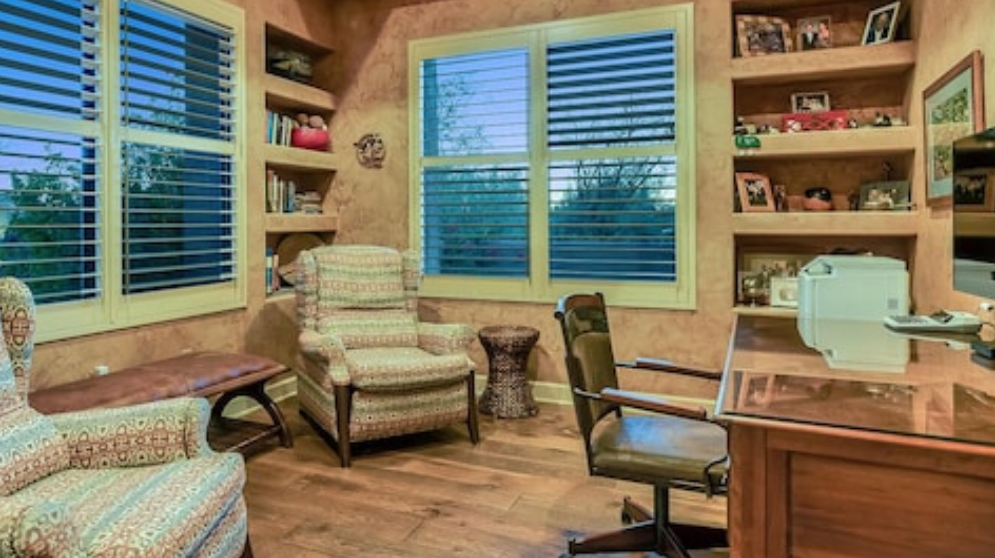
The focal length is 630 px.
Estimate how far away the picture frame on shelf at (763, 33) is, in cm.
381.1
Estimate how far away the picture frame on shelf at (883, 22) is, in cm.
352.1
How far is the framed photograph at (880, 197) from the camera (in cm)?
354.9
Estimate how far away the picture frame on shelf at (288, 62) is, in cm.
459.8
